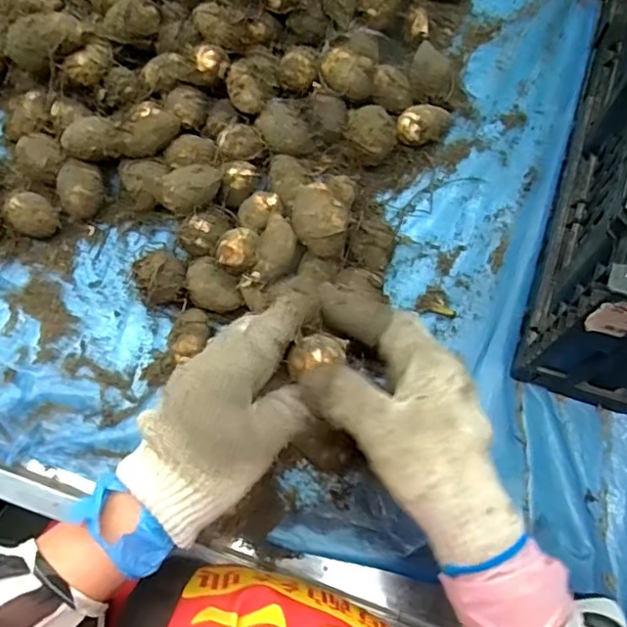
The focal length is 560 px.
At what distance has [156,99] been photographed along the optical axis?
0.51 m

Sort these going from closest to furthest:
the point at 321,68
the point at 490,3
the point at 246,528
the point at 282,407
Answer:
the point at 282,407, the point at 246,528, the point at 321,68, the point at 490,3

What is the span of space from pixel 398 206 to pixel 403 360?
23.3 cm

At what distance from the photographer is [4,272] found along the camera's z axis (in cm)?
49.0

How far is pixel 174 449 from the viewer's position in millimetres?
290

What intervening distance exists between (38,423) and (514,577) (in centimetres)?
37.1

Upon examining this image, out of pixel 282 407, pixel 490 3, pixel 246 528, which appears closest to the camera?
pixel 282 407

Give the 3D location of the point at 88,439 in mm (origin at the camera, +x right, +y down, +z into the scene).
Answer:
(-181, 102, 455)

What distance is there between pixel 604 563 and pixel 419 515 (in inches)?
9.26

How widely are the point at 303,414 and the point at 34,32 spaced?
1.273ft

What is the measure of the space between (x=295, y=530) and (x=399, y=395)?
0.19 m

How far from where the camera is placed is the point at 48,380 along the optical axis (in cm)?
46.6

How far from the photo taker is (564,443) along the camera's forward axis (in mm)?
455

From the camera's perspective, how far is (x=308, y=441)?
16.83 inches

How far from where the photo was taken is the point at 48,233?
0.49m

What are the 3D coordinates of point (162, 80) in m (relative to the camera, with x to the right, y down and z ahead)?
(-0.135, -0.209, 0.506)

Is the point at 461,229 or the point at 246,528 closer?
the point at 246,528

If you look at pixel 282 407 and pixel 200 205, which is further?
pixel 200 205

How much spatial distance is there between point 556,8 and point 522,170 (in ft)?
0.60

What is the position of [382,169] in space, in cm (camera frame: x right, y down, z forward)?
(6.3, -13.0, 51.1)

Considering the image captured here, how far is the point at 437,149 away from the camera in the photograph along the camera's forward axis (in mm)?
524

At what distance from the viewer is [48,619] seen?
0.27 meters

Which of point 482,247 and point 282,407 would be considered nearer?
point 282,407
